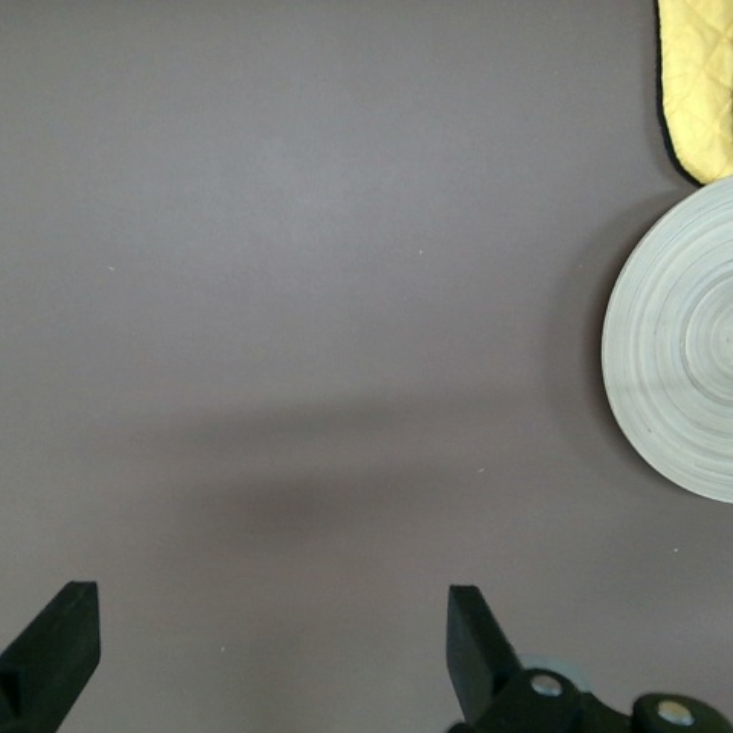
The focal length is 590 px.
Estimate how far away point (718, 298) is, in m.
0.521
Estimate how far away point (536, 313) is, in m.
0.540
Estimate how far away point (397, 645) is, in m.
0.588
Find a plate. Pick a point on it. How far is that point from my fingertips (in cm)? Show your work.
Where the fingertips would meet: pixel (276, 596), depth ≈ 16.4 cm
Plate: pixel (686, 344), depth ≈ 52.6 cm
Ahead = object depth − fingertip depth = 52.6 − 16.4 = 36.2 cm
Right of the fingertips ≈ 34.5 cm
Down from the fingertips ≈ -8.8 cm
Straight-line distance = √(ahead² + right² + down²) = √(36.2² + 34.5² + (-8.8)²) = 50.8 cm
